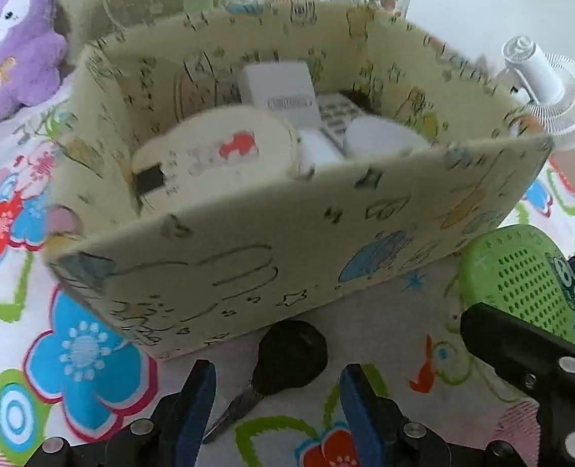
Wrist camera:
Please compare pixel x=480, y=461 and pixel x=280, y=443 and say which is nearer to the camera. Pixel x=480, y=461.
What's the length of the vector from pixel x=510, y=347 to pixel x=480, y=461? 3.4 centimetres.
Note to self: check how much farther pixel x=352, y=48 is from the camera than pixel x=69, y=328. 6.0 centimetres.
What is the direct line distance between pixel x=352, y=48 and pixel x=69, y=328? 25.4 centimetres.
Is pixel x=241, y=367 located more distant from the camera compared to pixel x=510, y=347? Write 1 for yes and 0 for no. 1
What distance separates pixel x=77, y=354 from the camera? 12.6 centimetres.
Give the 3D distance separating pixel x=241, y=367 and pixel x=77, y=354. 8.8 centimetres.
